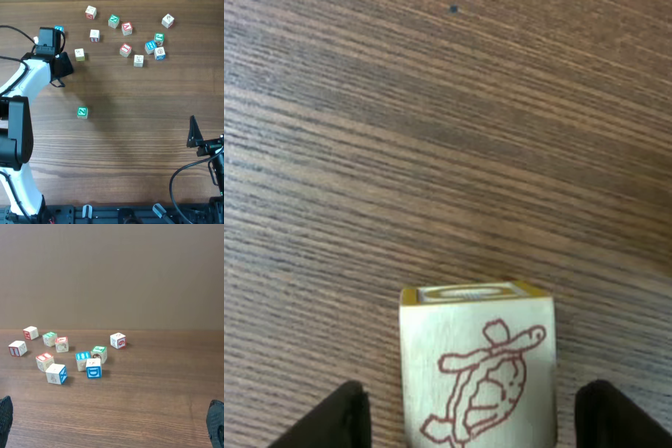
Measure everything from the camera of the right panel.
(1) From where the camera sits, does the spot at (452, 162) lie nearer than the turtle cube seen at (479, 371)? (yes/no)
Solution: No
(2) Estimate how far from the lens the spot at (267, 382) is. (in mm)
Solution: Around 117mm
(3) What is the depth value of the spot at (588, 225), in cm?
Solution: Around 12.4cm
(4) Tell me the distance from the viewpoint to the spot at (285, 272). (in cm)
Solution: Around 11.8cm
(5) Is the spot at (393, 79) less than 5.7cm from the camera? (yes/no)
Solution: No
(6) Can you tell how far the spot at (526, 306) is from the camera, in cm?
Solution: Around 8.9cm
